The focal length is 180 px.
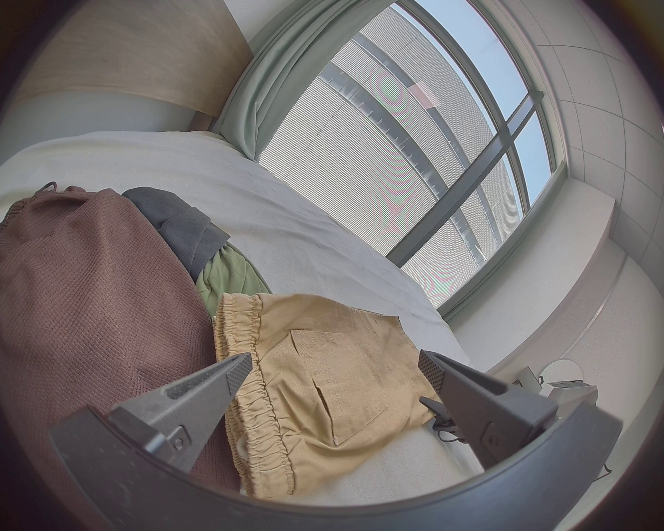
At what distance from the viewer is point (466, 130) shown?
0.996 meters

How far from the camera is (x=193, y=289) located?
140mm

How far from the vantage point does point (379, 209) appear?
128.9 centimetres

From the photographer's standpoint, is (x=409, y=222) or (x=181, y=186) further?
(x=409, y=222)

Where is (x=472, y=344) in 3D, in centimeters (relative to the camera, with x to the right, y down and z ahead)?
(152.7, 85.1, 153.0)

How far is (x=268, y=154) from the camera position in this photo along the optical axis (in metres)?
0.923

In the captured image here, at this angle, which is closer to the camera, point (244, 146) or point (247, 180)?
point (247, 180)

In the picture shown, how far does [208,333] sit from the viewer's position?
5.26 inches

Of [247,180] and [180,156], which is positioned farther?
[247,180]

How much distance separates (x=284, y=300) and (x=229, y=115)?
103.1cm

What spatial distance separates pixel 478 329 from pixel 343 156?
2119mm

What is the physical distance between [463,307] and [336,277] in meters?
2.037

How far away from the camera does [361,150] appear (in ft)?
3.317

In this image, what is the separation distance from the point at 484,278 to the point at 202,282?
7.638 ft

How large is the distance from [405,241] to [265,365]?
5.075 ft

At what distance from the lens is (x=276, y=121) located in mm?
771

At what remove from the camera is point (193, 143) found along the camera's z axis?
0.435 meters

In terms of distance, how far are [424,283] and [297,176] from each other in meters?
1.492

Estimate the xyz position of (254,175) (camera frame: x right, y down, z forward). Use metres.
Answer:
(-0.312, -0.365, 0.641)

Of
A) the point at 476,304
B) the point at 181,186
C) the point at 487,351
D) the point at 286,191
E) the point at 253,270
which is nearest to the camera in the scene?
the point at 253,270

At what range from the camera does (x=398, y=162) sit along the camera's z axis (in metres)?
1.093

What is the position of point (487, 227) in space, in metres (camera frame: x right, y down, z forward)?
(1.557, -0.384, 1.417)

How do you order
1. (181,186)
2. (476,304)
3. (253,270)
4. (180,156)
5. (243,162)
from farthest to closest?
(476,304) → (243,162) → (180,156) → (181,186) → (253,270)
